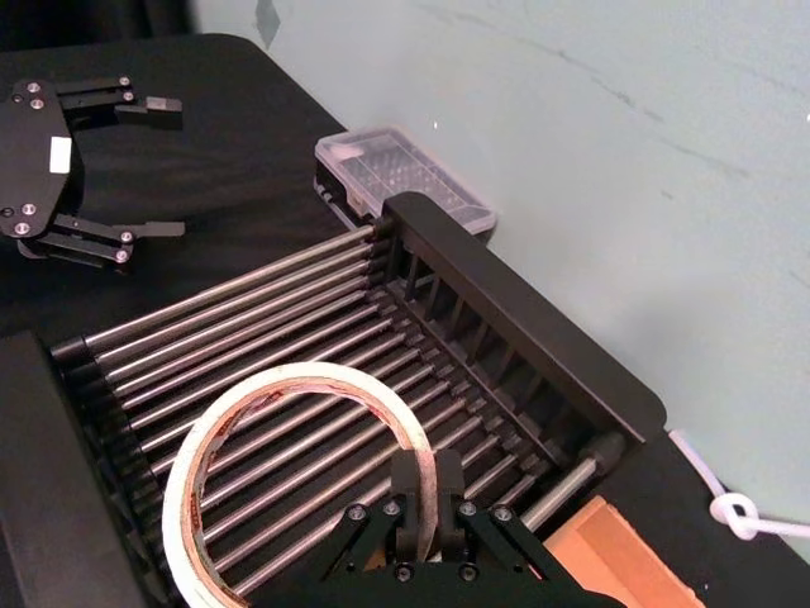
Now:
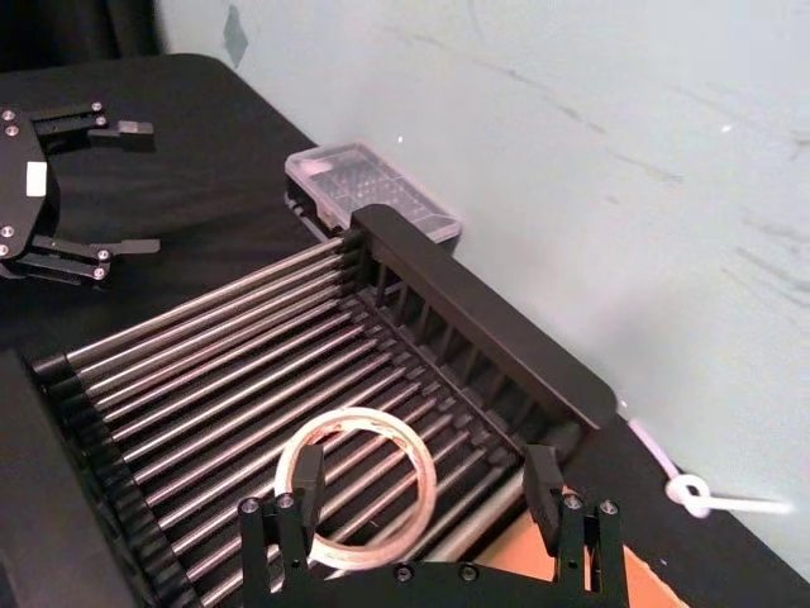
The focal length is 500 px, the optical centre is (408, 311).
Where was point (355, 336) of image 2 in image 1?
[382, 329]
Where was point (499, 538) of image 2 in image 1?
hidden
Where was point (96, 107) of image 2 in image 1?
[124, 81]
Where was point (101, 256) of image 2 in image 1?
[124, 238]
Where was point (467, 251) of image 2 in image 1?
[503, 244]
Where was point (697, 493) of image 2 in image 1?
[744, 513]
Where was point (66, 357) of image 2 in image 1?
[85, 342]
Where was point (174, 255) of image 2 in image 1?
[197, 239]
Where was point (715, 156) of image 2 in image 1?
[791, 148]
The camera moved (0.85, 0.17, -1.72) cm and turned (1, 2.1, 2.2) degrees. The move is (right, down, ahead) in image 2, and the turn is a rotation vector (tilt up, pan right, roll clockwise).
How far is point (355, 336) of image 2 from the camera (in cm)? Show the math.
In image 1: (382, 329)
Lens distortion: small
Corrected for the turn = (382, 329) rotated by (-1, -2.1, -2.2) degrees = (364, 339)
Parallax in x = 364 − 355 = 9 px, too small to triangulate
Depth by eye ≈ 38.0 cm
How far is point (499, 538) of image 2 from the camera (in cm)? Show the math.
In image 1: hidden, so can't triangulate
Depth by eye ≈ 26.4 cm
